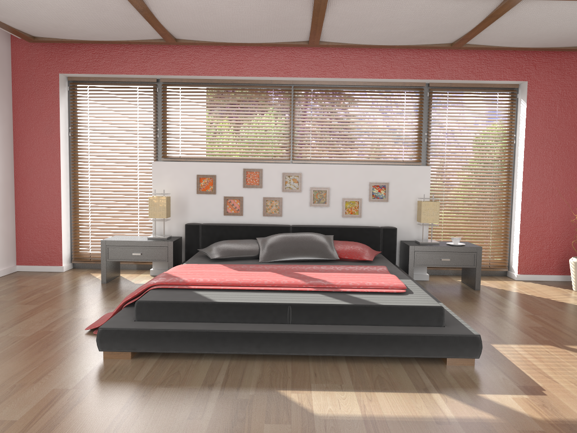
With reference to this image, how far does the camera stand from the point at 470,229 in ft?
18.1

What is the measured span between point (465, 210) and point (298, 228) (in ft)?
6.24

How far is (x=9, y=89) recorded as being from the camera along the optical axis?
205 inches

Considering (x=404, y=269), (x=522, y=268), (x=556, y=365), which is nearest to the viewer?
(x=556, y=365)

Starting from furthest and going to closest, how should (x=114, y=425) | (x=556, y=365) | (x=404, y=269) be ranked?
(x=404, y=269) → (x=556, y=365) → (x=114, y=425)

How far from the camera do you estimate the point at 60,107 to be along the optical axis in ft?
17.3

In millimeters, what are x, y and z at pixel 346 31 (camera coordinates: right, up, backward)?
(514, 1626, -4404)

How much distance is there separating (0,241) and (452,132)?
4878 millimetres

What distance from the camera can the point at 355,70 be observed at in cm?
521

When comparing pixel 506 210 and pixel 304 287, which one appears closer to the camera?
pixel 304 287

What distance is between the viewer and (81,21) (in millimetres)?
4152

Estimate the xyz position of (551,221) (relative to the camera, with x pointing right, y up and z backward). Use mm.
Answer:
(2801, -57, -5324)

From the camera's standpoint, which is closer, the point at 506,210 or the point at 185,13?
the point at 185,13

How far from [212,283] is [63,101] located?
3.24 m

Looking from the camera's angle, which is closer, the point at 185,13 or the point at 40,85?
the point at 185,13

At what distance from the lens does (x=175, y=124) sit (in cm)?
544

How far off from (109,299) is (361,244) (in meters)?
2.28

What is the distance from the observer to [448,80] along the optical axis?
5.26 metres

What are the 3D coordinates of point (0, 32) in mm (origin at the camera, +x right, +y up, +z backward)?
(-2899, 1850, -5026)

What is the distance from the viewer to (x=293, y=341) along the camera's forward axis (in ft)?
9.28

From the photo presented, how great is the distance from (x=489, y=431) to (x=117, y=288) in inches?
138

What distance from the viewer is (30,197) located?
5.34 meters

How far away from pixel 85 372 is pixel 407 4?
3.28 metres
